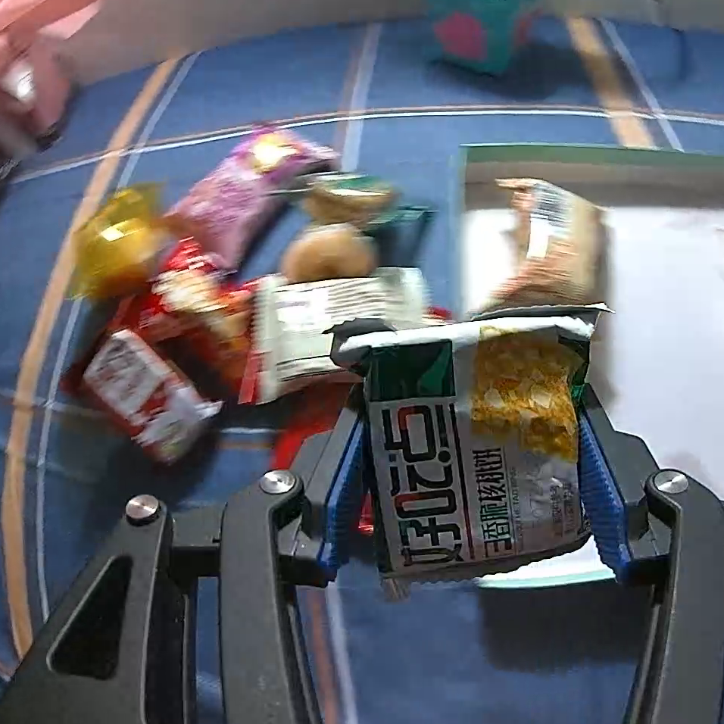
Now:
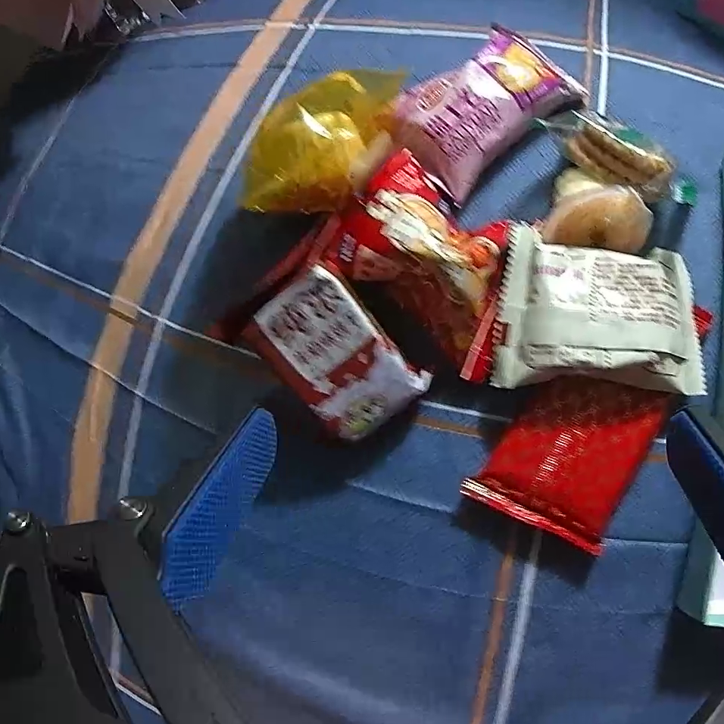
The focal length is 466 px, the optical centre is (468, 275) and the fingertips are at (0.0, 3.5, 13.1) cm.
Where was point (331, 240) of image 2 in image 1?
[127, 312]
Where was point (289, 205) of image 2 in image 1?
[104, 294]
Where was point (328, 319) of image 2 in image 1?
[131, 368]
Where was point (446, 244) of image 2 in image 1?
[207, 300]
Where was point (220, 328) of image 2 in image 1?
[65, 385]
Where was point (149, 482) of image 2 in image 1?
[60, 535]
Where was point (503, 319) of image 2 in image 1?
[262, 350]
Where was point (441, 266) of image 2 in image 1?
[200, 317]
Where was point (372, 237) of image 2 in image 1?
[159, 306]
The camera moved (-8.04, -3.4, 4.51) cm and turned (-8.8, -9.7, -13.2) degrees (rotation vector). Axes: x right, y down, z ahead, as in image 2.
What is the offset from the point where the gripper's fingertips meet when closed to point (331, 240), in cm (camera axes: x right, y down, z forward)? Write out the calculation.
In image 1: (127, 312)
Lens distortion: too large to triangulate
Depth ≈ 15.8 cm
Right of the camera ≈ -4.8 cm
Down from the camera ≈ -1.2 cm
Offset = (right, down, depth) − fingertips = (-4.8, -1.2, 15.8) − (0.0, 3.5, 13.1) = (-4.8, -4.7, 2.7) cm
Is that point where the fingertips would close? no
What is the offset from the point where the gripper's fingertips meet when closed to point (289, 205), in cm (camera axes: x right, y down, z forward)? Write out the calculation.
In image 1: (104, 294)
Lens distortion: too large to triangulate
Depth ≈ 16.5 cm
Right of the camera ≈ -6.7 cm
Down from the camera ≈ -2.6 cm
Offset = (right, down, depth) − fingertips = (-6.7, -2.6, 16.5) − (0.0, 3.5, 13.1) = (-6.7, -6.1, 3.4) cm
Is that point where the fingertips would close? no
